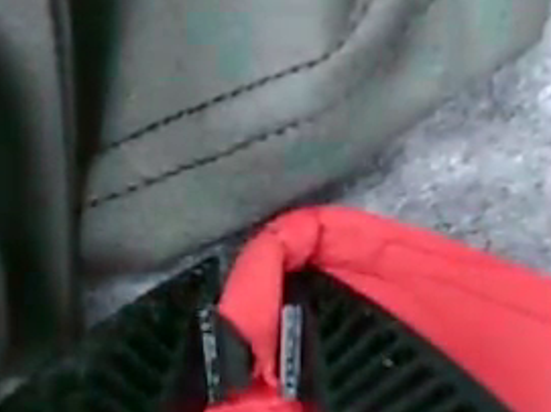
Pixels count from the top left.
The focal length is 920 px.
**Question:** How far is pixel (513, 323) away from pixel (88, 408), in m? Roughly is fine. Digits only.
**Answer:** 0.06

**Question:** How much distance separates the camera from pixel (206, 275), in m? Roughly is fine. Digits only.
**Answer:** 0.12

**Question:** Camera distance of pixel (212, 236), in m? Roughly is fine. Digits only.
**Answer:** 0.11

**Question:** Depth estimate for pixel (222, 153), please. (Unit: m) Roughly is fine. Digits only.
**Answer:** 0.10

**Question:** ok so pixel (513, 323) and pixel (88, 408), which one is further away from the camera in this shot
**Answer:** pixel (513, 323)

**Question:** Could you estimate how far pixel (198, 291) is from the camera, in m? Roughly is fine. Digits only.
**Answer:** 0.12

